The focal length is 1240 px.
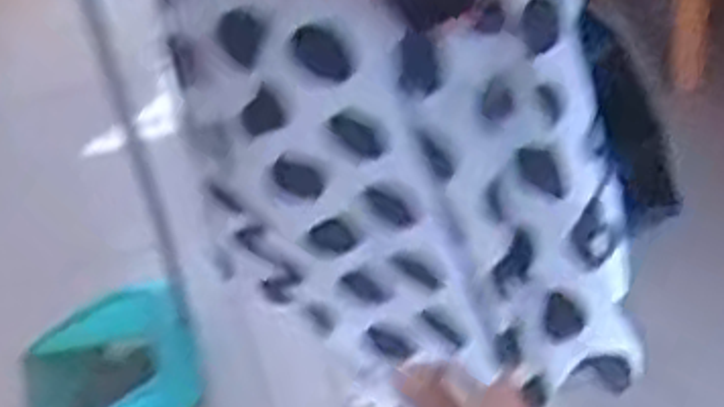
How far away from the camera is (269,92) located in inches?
46.06

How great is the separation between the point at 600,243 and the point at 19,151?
1437 mm

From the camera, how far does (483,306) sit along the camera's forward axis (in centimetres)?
133.9

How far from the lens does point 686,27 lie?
7.429 ft

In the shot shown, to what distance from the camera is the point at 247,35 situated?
112.2 centimetres

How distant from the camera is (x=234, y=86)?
46.04 inches

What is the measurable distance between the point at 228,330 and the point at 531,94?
774 millimetres

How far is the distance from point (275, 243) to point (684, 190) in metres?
1.23

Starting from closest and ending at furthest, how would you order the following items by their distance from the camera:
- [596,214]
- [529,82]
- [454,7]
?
[454,7] < [529,82] < [596,214]

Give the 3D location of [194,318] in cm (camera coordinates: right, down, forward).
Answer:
(-24.7, 17.0, 184.9)

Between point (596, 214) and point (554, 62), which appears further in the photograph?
point (596, 214)

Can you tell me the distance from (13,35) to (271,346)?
3.335 feet

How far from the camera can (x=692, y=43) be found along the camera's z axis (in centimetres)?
227.4

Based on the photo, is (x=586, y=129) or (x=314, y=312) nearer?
(x=586, y=129)

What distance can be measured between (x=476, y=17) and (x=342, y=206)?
0.27 meters

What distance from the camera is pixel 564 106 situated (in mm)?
1275

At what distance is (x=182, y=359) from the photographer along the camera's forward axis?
1.84 metres

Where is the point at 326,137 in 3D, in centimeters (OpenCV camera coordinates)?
(-3.5, -6.5, 122.8)

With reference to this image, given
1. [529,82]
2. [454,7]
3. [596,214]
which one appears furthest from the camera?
[596,214]

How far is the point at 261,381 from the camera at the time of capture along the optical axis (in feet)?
5.98

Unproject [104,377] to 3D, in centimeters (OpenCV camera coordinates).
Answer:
(-38.1, 25.8, 186.2)

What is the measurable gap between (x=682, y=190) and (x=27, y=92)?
1.30 metres

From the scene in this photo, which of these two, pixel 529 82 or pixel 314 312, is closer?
pixel 529 82
